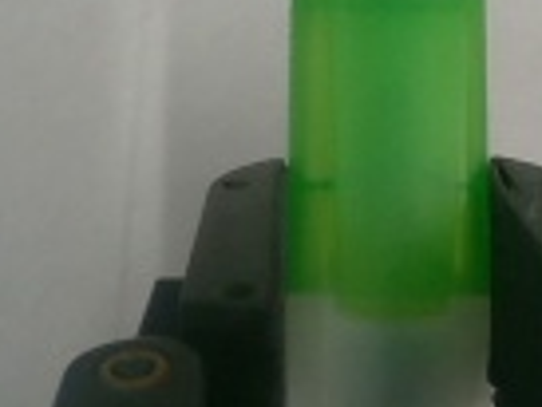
How far from the camera would you say the highlighter @ <385, 69> is (m)? The depth at the highlighter @ <385, 69> is 0.096 meters.
How far from the camera would you say the surface at <136, 318> is (m)? The depth at the surface at <136, 318> is 0.157 meters.
How far from the camera would you say the surface at <536, 381> is (m)? The depth at the surface at <536, 381> is 0.082 meters.
How far from the camera would you say the surface at <235, 231> is (m)? The depth at the surface at <235, 231> is 0.088 meters.
How far from the camera would you say the surface at <57, 195> is (m)? The depth at the surface at <57, 195> is 0.162 meters.
How far from the camera would you say the surface at <338, 191> is (m)? The depth at the surface at <338, 191> is 0.095 meters.
depth of the surface at <409, 140>
Answer in m. The surface at <409, 140> lies at roughly 0.095 meters from the camera.
